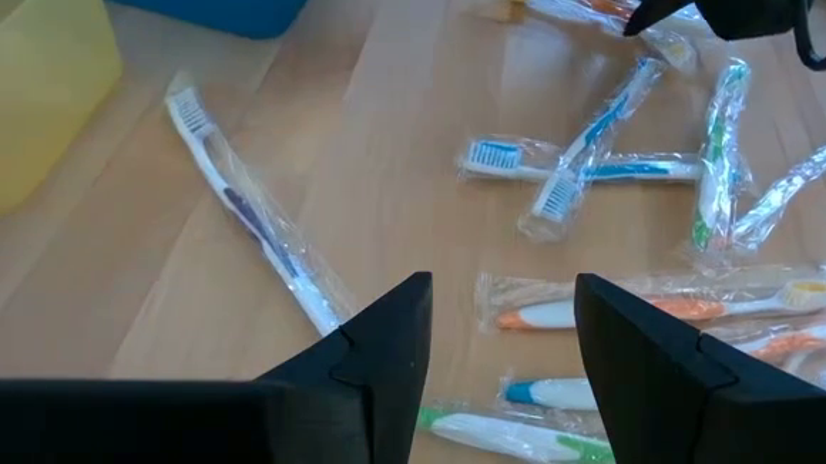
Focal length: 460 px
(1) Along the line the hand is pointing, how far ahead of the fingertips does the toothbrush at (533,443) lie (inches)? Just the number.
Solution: 1.8
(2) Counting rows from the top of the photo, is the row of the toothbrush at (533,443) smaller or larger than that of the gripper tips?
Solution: larger
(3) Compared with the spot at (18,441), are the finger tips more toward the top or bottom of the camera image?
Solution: top
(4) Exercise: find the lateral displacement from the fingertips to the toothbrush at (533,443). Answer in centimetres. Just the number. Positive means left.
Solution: -1.9
